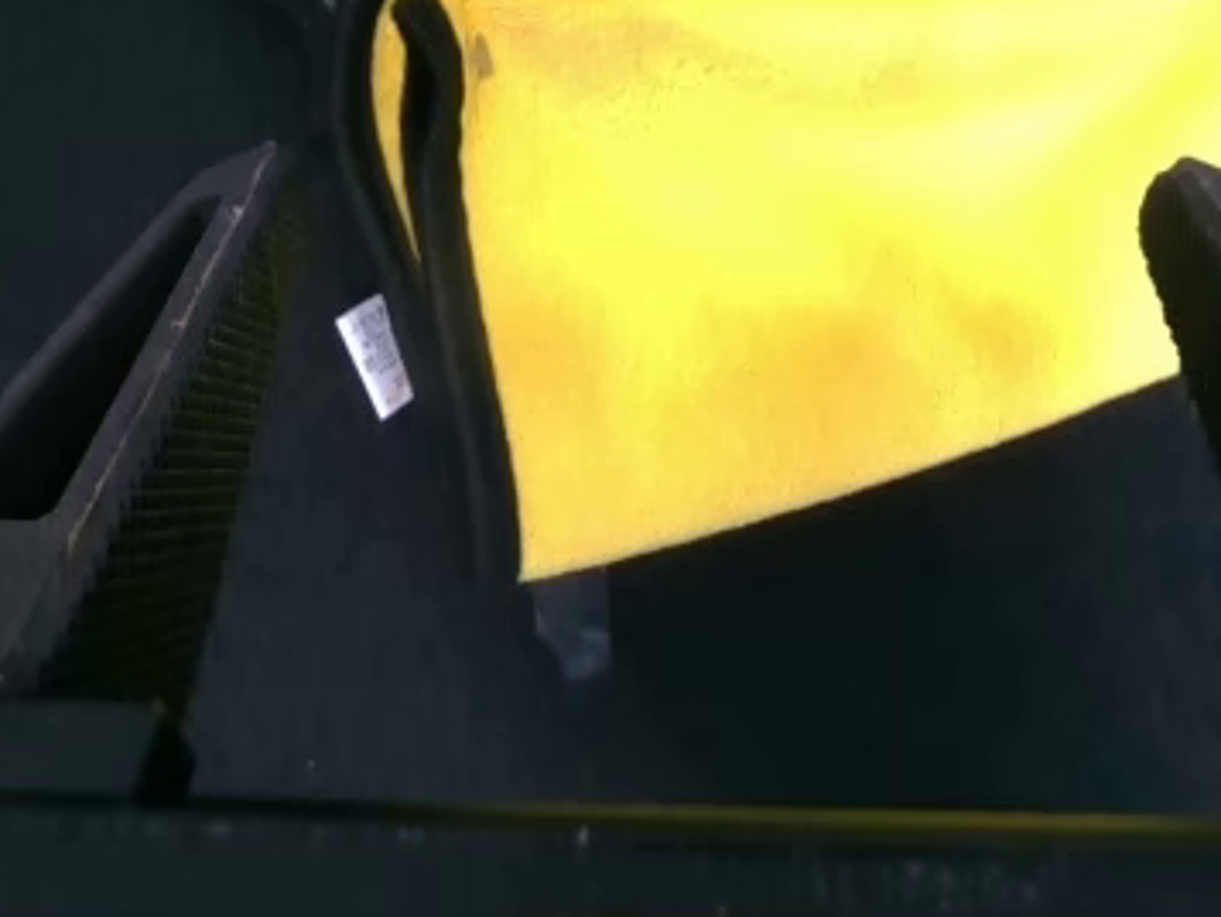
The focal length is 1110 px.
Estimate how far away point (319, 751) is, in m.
0.236
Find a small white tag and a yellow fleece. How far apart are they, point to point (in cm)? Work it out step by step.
Small white tag: pixel (367, 323), depth ≈ 24.0 cm
Yellow fleece: pixel (853, 59), depth ≈ 22.5 cm
Gap in the image plane ≈ 11.5 cm
Depth gap = 24.0 - 22.5 = 1.5 cm
Distance = sqrt(gap in the image plane^2 + depth gap^2) = sqrt(11.5^2 + 1.5^2) = 11.6 cm
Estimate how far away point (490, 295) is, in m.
0.227
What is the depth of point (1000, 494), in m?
0.260
